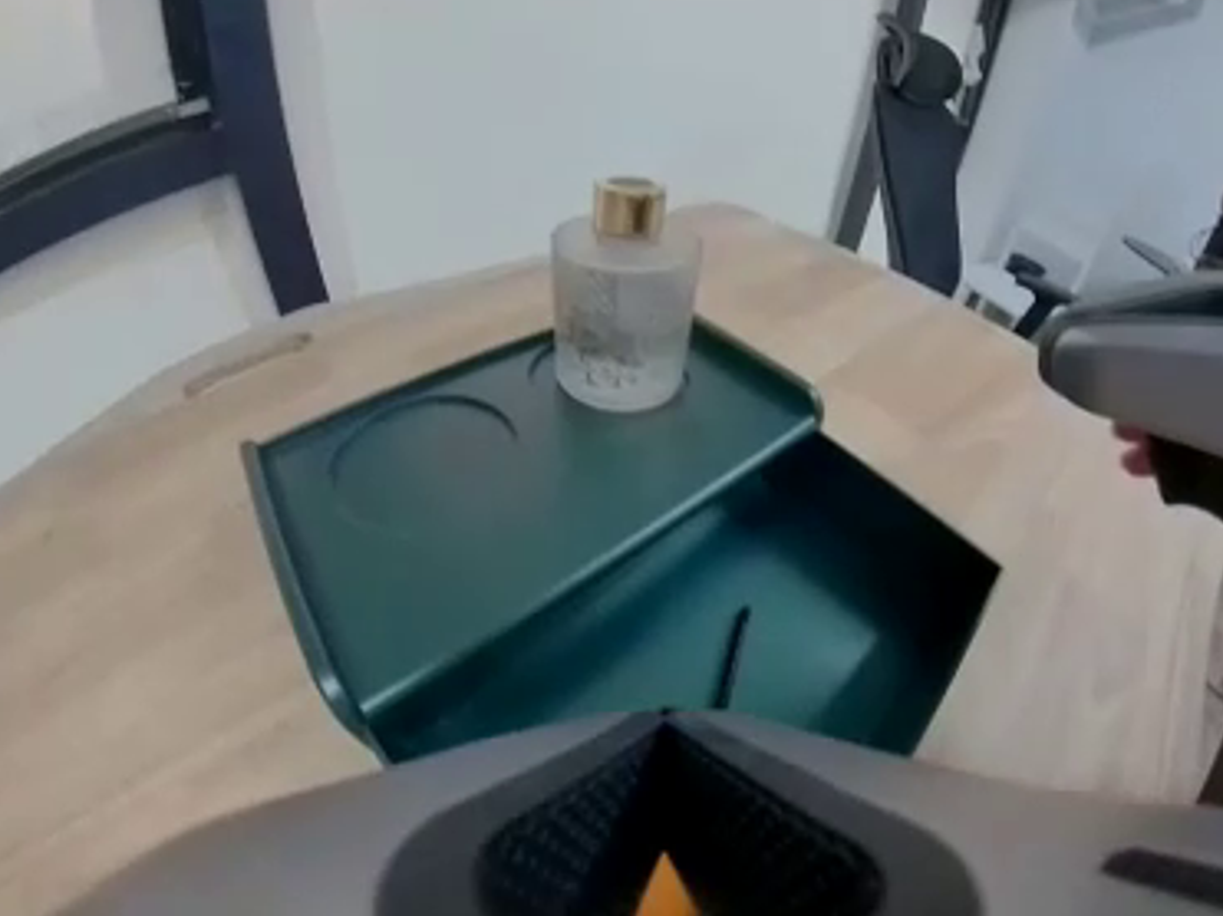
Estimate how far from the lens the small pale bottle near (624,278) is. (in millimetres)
About 188 mm
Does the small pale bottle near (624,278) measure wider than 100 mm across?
No
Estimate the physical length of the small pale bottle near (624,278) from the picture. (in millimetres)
About 99 mm
